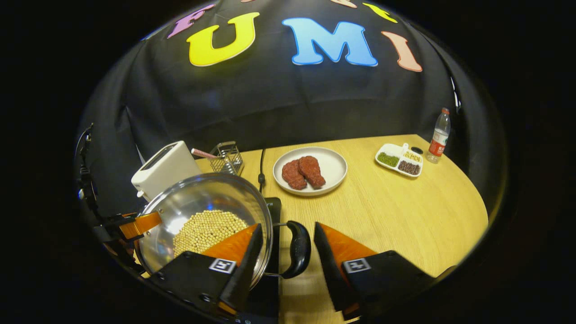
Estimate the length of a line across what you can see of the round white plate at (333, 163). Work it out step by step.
Real size ~ 20.4 cm
Opposite edges: (272, 171), (346, 171)
Size in pixels = 346 - 272 = 74 px
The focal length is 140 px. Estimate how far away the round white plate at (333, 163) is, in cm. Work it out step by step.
Depth = focal length * real size / size in pixels = 140 * 20.4 / 74 = 38.6 cm
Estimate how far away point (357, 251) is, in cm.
8.3
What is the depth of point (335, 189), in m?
0.340
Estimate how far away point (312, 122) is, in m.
0.545
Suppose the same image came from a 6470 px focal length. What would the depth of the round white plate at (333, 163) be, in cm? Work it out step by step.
Depth = focal length * real size / size in pixels = 6470 * 20.4 / 74 = 1783.6 cm
